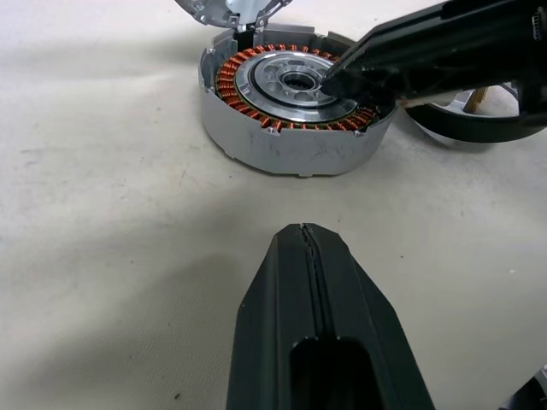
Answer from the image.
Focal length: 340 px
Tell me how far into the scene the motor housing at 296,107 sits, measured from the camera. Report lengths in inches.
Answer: roughly 5.8in
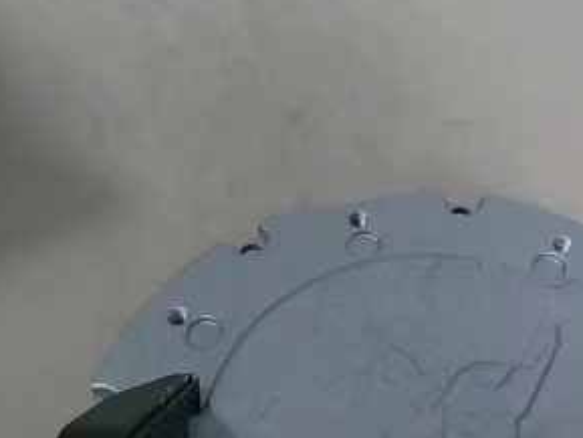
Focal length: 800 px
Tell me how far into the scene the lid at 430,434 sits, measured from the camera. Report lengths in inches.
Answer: roughly 3.5in
